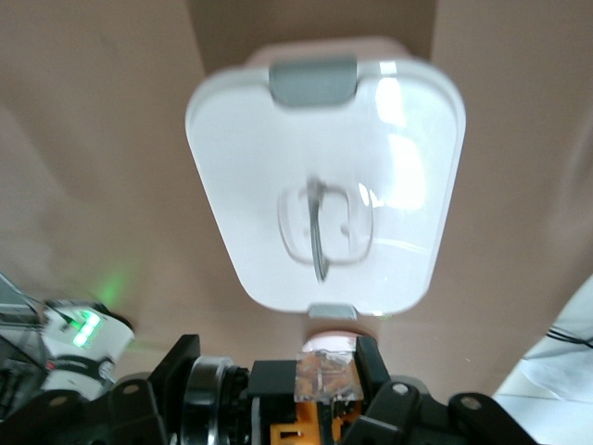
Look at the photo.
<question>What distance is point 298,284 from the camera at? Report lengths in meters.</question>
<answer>It's about 0.449 meters away.</answer>
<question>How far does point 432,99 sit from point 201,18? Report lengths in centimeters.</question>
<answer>Straight line: 27.0 centimeters.</answer>
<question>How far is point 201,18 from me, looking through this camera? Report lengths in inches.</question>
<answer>It's about 15.1 inches away.</answer>
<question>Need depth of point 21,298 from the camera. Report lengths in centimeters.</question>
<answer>Looks like 87.0 centimeters.</answer>
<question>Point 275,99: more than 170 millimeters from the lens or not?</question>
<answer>Yep.</answer>
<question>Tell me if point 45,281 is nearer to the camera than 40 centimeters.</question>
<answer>Nope.</answer>
